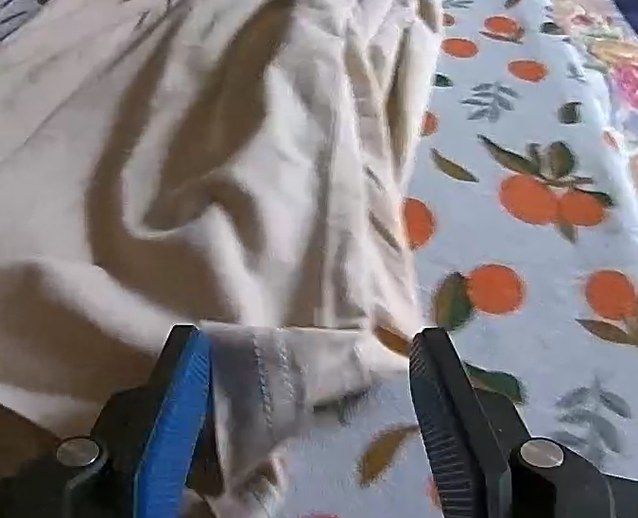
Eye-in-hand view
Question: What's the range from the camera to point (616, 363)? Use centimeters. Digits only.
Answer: 17.0

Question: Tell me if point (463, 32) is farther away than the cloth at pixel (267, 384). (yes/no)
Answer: Yes

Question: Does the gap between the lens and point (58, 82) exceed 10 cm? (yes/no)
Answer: Yes

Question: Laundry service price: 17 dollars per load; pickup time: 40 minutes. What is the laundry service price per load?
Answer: 17 dollars

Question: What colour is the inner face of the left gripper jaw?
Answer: The inner face of the left jaw is blue.

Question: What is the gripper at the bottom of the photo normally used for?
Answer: Grasping and moving objects

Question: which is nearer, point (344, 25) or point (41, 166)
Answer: point (41, 166)

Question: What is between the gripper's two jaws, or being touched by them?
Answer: A folded edge of fabric

